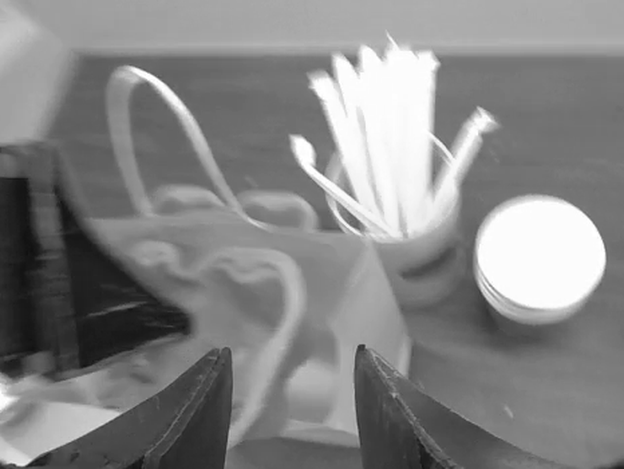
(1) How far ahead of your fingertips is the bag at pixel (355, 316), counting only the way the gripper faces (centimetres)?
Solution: 8.9 centimetres
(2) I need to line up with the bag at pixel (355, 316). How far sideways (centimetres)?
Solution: 3.3 centimetres to the right
